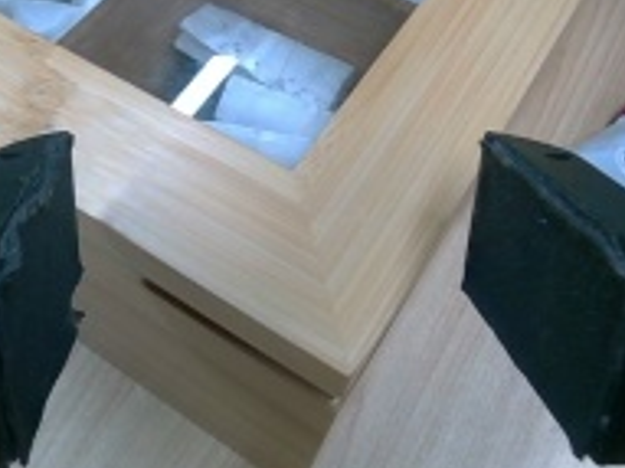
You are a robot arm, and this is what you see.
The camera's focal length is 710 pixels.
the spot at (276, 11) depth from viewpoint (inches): 6.5
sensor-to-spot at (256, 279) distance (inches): 4.0
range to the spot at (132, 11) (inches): 5.8
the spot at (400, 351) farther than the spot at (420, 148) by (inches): 3.3
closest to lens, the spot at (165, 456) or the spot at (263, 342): spot at (263, 342)
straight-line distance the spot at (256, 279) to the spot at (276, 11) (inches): 3.4
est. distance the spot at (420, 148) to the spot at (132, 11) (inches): 3.0
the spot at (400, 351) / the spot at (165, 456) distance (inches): 2.6
